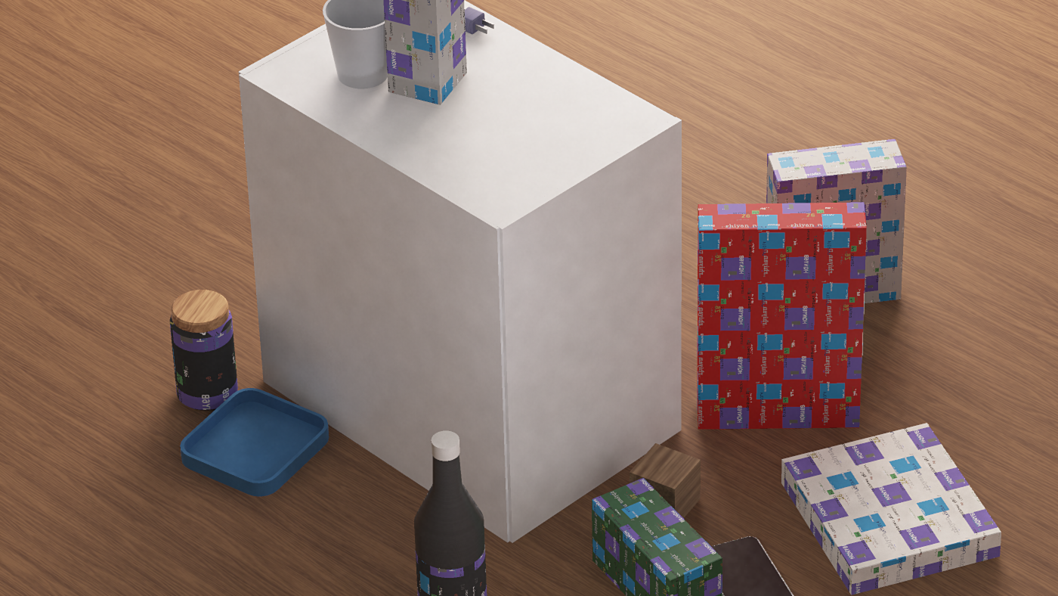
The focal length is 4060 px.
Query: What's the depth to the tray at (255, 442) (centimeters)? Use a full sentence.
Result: Judging by eye, the tray at (255, 442) is 479 centimeters from the camera.
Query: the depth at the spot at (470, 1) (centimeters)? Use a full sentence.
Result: The estimated depth of the spot at (470, 1) from the camera is 552 centimeters.
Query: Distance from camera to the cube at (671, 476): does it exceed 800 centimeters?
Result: nope
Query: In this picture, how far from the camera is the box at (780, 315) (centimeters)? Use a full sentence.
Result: From the viewpoint of this photo, the box at (780, 315) is 469 centimeters away.
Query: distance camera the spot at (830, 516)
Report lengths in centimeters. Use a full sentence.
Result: The camera sees the spot at (830, 516) at a depth of 461 centimeters.
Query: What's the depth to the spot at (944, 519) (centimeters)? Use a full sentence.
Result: Measured from the camera, the spot at (944, 519) is 460 centimeters away.
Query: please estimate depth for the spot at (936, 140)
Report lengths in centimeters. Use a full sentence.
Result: The picture puts the spot at (936, 140) at a depth of 525 centimeters.
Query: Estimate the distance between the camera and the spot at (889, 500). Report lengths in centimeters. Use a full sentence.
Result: Measured from the camera, the spot at (889, 500) is 463 centimeters away.
